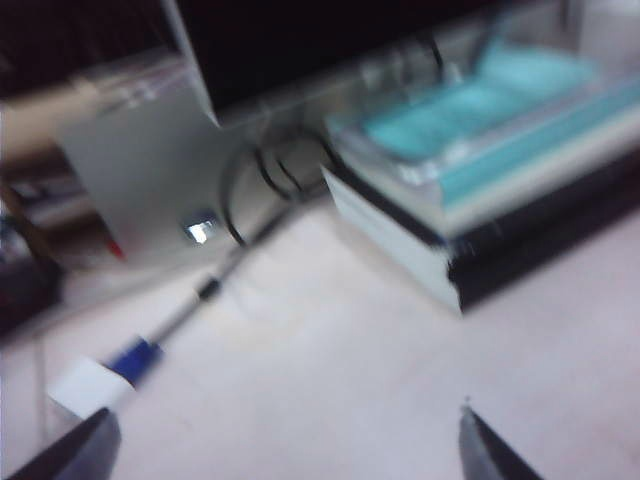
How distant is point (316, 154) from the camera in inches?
21.30

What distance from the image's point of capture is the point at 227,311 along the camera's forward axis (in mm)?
412

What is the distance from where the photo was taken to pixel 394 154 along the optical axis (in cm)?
37.4

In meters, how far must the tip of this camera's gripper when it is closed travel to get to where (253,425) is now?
0.243

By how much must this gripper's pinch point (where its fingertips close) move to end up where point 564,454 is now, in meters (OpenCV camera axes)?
(0.141, 0.082, 0.160)

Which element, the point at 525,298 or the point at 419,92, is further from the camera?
the point at 419,92

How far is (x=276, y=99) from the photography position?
32.1cm

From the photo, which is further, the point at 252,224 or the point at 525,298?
the point at 252,224

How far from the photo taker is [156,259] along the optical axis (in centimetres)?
49.9

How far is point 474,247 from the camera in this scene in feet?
1.158

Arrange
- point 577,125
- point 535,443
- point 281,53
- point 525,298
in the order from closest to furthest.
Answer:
point 535,443
point 281,53
point 525,298
point 577,125

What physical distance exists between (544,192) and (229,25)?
0.276 m

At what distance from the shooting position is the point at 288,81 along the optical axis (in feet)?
1.044

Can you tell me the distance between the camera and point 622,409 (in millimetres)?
267

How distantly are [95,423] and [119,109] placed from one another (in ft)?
1.330

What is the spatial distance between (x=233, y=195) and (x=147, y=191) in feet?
0.300

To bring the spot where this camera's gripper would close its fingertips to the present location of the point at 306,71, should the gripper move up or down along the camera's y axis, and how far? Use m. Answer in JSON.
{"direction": "up", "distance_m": 0.158}

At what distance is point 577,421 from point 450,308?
0.114 metres

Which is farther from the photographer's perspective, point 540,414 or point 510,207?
point 510,207

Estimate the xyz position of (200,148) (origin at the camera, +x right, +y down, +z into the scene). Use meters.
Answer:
(-0.134, -0.097, 0.476)

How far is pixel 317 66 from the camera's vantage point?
1.063 ft

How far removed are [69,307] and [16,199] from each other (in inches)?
5.18

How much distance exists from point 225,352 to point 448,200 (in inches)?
8.59

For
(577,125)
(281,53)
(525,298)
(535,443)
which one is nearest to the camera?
(535,443)

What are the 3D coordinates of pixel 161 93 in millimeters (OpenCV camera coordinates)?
(-159, -141, 434)

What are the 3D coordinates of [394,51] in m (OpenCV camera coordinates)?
(0.051, -0.147, 0.354)

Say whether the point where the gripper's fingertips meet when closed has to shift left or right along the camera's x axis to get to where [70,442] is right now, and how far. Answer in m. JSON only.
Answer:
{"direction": "left", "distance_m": 0.037}
